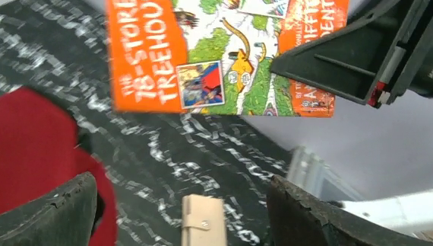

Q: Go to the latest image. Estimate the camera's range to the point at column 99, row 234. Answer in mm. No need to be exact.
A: 421
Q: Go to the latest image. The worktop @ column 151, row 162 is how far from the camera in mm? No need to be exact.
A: 604
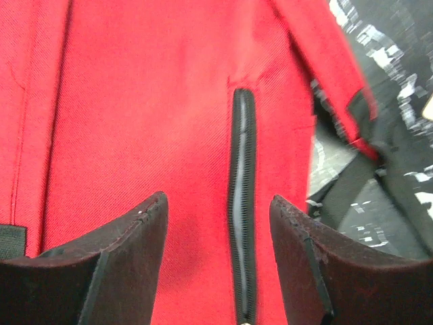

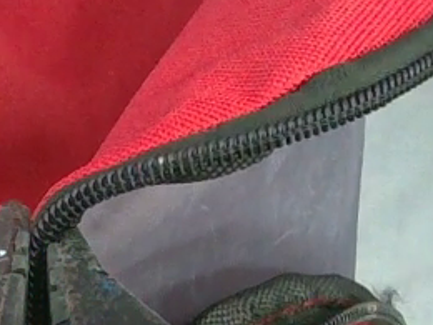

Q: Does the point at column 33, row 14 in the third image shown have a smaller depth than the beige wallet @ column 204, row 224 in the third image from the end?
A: yes
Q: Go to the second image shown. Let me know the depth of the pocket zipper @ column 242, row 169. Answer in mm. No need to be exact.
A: 190
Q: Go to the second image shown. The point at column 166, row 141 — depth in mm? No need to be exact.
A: 189
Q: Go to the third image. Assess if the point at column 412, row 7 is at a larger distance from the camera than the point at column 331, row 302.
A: no
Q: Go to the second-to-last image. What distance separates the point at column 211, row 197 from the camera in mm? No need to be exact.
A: 192
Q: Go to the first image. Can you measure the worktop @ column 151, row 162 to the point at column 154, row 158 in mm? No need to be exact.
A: 10
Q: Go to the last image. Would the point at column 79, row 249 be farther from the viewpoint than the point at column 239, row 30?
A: no
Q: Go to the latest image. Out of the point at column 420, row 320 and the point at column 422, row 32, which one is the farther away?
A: point at column 420, row 320
